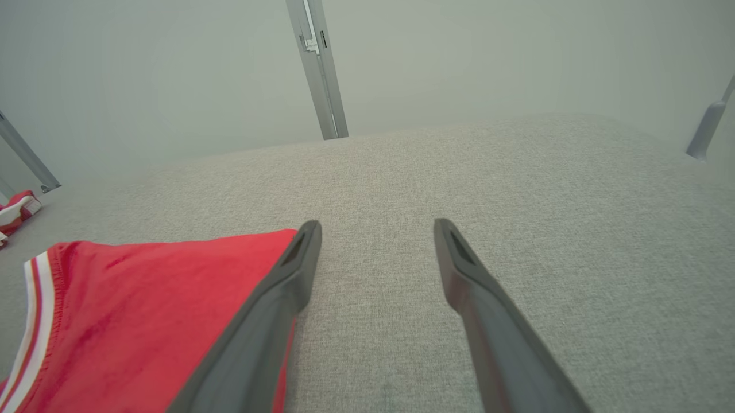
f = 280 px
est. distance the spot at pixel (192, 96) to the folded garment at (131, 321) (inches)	29.4
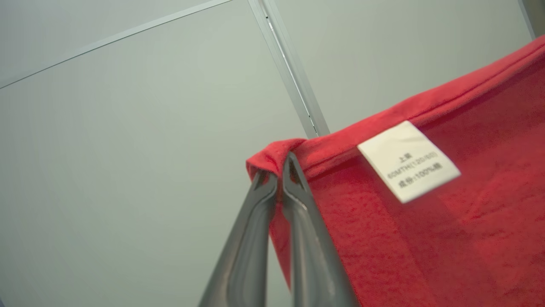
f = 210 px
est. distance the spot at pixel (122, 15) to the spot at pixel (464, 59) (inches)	45.2
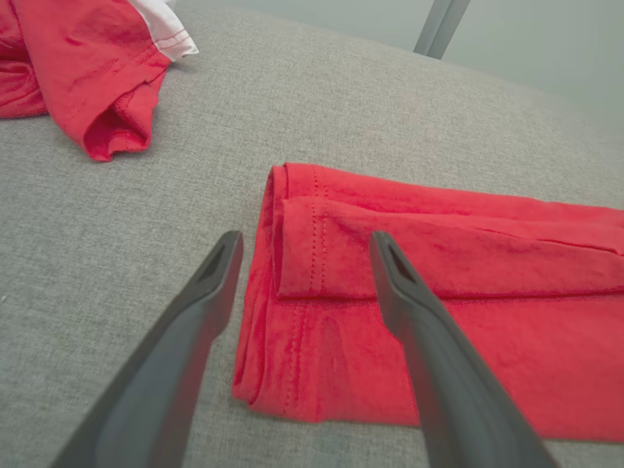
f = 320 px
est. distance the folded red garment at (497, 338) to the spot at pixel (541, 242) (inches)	2.1
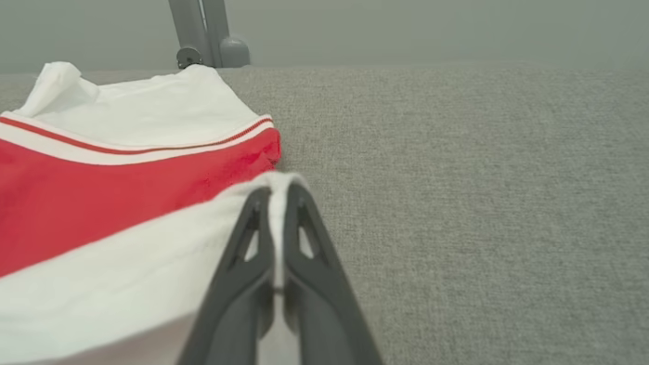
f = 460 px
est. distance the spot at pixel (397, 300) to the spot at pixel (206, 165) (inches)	4.0
